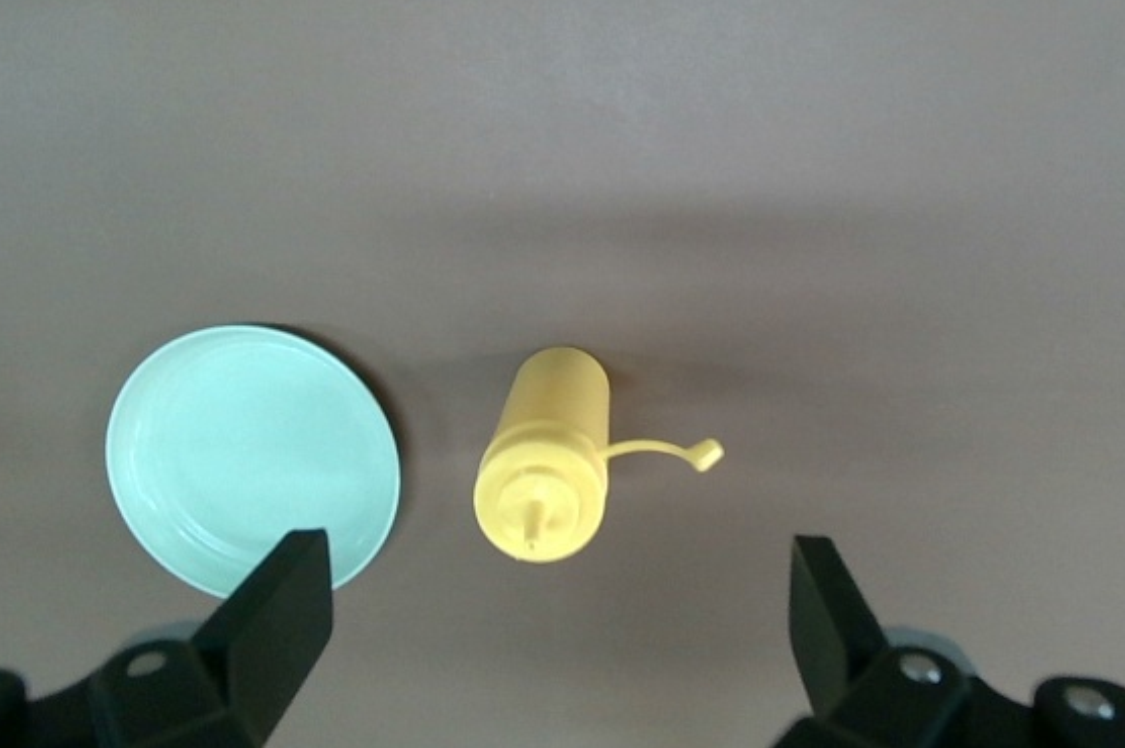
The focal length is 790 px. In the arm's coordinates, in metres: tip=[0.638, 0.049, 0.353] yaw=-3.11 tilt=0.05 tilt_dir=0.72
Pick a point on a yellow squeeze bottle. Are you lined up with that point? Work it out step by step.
Yellow squeeze bottle: pixel (541, 484)
Going straight down, the gripper lands at: (619, 282)
Offset right in the picture ≈ -0.031 m
Offset up in the picture ≈ -0.065 m
Picture right, in the arm's axes = (cos(yaw), sin(yaw)) = (cos(-3.11), sin(-3.11)) = (-1.000, -0.032)
Picture up, in the arm's axes = (-sin(yaw), cos(yaw)) = (0.032, -1.000)
Move = offset right × picture right + offset up × picture up = -0.031 × (-1.000, -0.032) + (-0.065) × (0.032, -1.000) = (0.029, 0.066) m
Target = tip + move = (0.638, 0.049) + (0.029, 0.066) = (0.667, 0.115) m
Distance to move = √(0.029² + 0.066²) = 0.072 m
Lined up (within 0.02 m)? 0.072 ≥ 0.02, so no
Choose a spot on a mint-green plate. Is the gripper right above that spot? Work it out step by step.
Mint-green plate: pixel (247, 437)
Going straight down, the gripper lands at: (619, 282)
Offset right in the picture ≈ -0.257 m
Offset up in the picture ≈ -0.107 m
Picture right, in the arm's axes = (cos(yaw), sin(yaw)) = (cos(-3.11), sin(-3.11)) = (-1.000, -0.032)
Picture up, in the arm's axes = (-sin(yaw), cos(yaw)) = (0.032, -1.000)
Move = offset right × picture right + offset up × picture up = -0.257 × (-1.000, -0.032) + (-0.107) × (0.032, -1.000) = (0.254, 0.115) m
Target = tip + move = (0.638, 0.049) + (0.254, 0.115) = (0.892, 0.164) m
Distance to move = √(0.254² + 0.115²) = 0.279 m
Lined up (within 0.02 m)? 0.279 ≥ 0.02, so no
